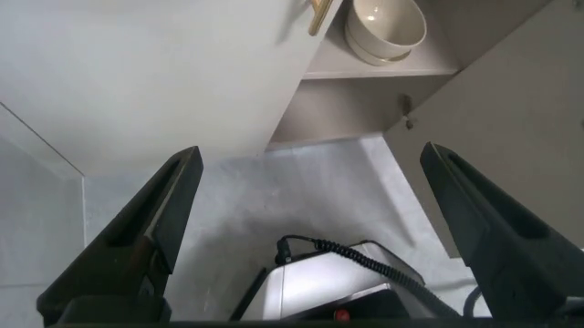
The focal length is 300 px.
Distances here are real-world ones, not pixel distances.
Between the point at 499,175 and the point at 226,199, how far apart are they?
0.642 m

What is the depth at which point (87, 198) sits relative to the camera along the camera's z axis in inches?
27.42

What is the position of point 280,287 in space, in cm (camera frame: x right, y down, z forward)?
(-2.1, 21.7, 54.1)

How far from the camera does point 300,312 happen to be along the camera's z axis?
0.540 metres

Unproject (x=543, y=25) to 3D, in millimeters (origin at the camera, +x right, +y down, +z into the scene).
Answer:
(419, -238, 491)

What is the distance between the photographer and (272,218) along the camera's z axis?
0.824 m

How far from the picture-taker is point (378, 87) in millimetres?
898

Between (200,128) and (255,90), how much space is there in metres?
0.140

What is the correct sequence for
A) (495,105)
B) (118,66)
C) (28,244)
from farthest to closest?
(495,105), (28,244), (118,66)

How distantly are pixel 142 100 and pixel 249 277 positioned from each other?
0.517 metres

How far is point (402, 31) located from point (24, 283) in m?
0.794

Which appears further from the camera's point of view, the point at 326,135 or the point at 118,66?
the point at 326,135

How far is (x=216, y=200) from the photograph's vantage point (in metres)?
0.792

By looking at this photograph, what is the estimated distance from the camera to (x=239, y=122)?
0.567m

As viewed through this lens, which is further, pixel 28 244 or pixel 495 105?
pixel 495 105

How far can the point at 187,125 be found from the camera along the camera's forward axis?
0.522m

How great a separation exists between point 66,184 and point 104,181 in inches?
3.97

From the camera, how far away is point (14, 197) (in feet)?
1.440

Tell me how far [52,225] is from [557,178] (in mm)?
927

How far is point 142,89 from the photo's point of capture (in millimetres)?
397

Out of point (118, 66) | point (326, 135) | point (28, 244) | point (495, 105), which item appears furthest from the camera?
point (326, 135)

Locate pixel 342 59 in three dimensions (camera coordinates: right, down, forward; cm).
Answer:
(9.1, -19.6, 53.6)

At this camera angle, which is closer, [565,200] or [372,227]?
[565,200]
